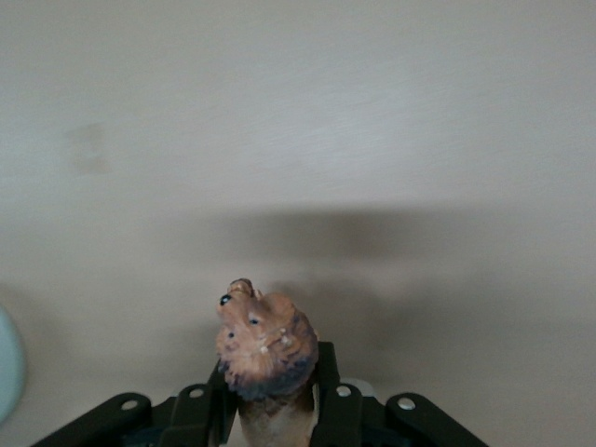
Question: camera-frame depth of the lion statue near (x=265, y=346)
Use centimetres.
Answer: 11.0 centimetres

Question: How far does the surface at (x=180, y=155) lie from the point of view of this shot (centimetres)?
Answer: 20.2 centimetres

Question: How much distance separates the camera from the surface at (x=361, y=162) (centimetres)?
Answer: 19.2 centimetres

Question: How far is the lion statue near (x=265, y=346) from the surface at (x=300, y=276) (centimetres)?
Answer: 9.6 centimetres

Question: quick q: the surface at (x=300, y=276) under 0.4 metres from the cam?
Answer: Yes

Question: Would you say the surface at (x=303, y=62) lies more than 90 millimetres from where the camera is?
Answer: Yes

